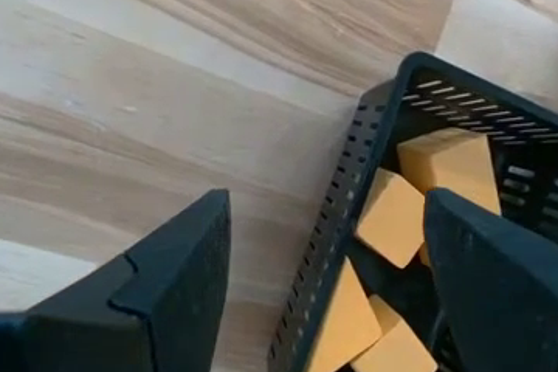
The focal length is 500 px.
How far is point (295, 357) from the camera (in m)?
0.184
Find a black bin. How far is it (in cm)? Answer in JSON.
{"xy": [557, 160], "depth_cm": 23.3}
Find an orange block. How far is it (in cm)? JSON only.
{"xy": [391, 220], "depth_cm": 20.6}
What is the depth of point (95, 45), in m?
0.196
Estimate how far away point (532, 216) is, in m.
0.236
